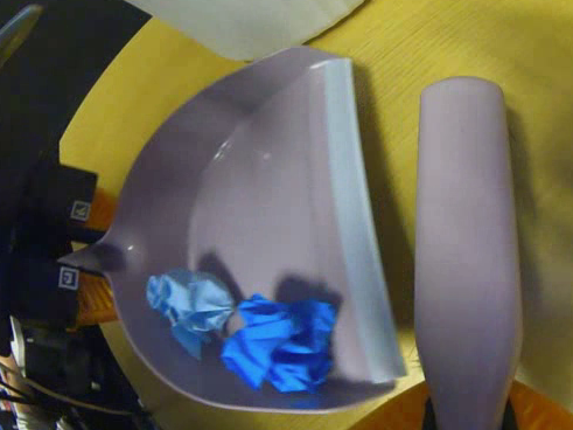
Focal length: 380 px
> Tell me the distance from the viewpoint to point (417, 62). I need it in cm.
about 18.2 centimetres
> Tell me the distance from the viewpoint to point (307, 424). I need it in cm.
about 19.5 centimetres
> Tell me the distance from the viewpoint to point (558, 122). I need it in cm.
about 13.2 centimetres
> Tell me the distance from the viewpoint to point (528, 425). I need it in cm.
about 7.5 centimetres
